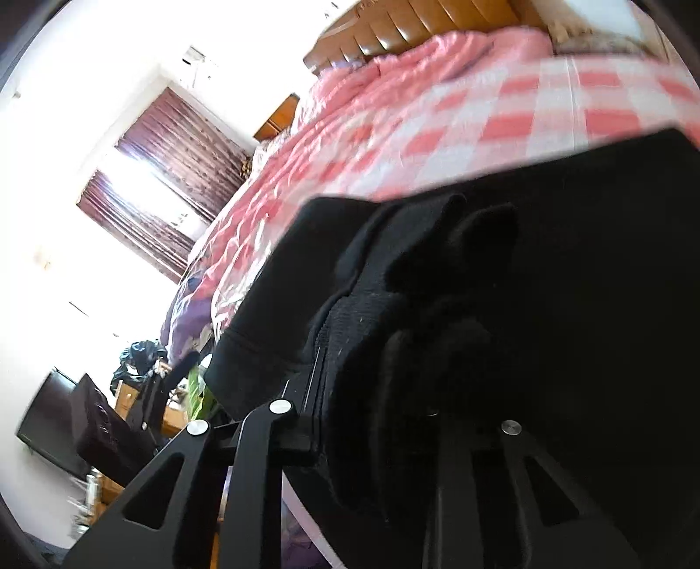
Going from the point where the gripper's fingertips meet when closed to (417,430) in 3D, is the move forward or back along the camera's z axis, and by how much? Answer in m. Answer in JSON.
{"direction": "back", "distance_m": 0.053}

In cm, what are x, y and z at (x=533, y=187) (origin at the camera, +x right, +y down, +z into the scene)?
(10.6, -6.0, 12.4)

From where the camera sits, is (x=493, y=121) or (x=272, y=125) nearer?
(x=493, y=121)

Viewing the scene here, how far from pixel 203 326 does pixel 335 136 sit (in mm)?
588

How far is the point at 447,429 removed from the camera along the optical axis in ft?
0.23

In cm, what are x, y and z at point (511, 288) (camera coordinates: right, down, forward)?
(8.0, -0.1, 11.9)

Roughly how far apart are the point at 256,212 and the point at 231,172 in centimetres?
374.7

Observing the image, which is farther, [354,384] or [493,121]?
[493,121]

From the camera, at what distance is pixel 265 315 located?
208 millimetres

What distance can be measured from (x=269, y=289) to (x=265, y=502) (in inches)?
7.39

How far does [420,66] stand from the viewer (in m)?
0.75

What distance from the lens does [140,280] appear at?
3081mm

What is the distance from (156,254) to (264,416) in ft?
14.17

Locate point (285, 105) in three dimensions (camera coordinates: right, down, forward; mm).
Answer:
(-728, -2015, 2378)

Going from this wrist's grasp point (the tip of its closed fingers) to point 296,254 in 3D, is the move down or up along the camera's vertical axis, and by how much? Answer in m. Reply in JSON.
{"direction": "up", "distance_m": 0.067}

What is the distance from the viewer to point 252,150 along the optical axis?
3627 mm

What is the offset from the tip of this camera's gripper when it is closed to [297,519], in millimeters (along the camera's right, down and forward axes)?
(-40, 128, 9)

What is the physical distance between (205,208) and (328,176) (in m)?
3.92

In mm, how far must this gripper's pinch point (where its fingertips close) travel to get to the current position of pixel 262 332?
103

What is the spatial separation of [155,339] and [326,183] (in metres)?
3.58

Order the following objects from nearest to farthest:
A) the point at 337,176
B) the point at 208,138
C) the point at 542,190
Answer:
the point at 542,190, the point at 337,176, the point at 208,138

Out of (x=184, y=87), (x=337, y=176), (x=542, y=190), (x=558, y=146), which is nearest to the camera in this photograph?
(x=542, y=190)

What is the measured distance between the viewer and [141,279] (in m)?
3.10

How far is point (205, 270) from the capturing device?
79.9 centimetres

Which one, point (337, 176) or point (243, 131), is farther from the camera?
point (243, 131)

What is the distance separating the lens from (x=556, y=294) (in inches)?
4.01

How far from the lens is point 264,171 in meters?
1.14
